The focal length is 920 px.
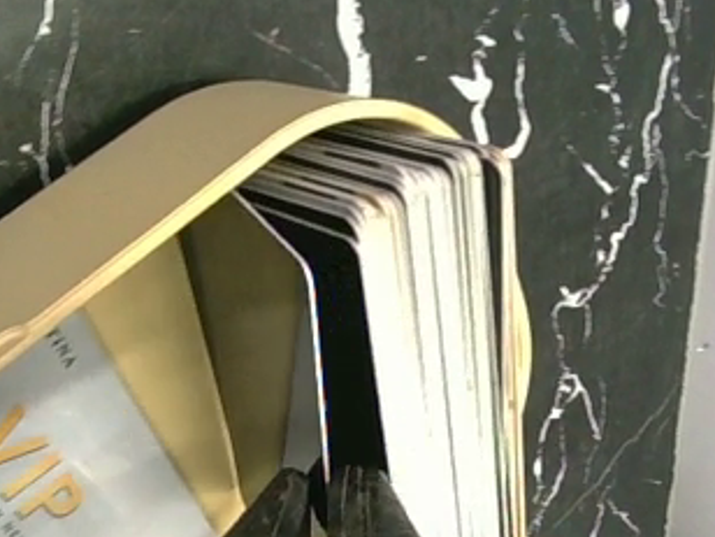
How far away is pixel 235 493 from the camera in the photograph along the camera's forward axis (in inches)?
7.87

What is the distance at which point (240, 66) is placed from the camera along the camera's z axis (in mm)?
182

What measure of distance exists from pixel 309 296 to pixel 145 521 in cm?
7.9

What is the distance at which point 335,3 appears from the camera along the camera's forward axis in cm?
19.3

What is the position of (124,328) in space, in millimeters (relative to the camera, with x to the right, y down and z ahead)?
(-44, 12, 172)

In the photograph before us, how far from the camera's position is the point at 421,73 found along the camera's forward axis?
8.37 inches

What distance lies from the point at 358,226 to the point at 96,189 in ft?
0.146

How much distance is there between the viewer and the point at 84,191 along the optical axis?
0.148m

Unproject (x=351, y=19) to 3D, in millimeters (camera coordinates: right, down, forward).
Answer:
(-1, -51, 196)

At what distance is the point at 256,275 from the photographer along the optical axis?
0.496 feet

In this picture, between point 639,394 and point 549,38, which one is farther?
point 639,394

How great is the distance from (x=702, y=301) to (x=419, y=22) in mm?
180

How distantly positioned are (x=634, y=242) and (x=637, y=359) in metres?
0.046

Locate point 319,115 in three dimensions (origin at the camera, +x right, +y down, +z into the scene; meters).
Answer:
(-0.006, -0.023, 0.142)

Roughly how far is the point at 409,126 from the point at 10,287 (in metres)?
0.069

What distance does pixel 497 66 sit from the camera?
228mm

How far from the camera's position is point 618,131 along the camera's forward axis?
10.52 inches

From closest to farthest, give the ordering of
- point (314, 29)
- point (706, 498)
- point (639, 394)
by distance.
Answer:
point (314, 29) < point (639, 394) < point (706, 498)

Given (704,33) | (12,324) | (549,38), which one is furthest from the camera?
(704,33)

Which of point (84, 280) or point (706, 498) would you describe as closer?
point (84, 280)

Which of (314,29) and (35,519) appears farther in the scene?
(314,29)

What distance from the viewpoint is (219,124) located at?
0.150m

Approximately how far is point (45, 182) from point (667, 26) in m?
0.186
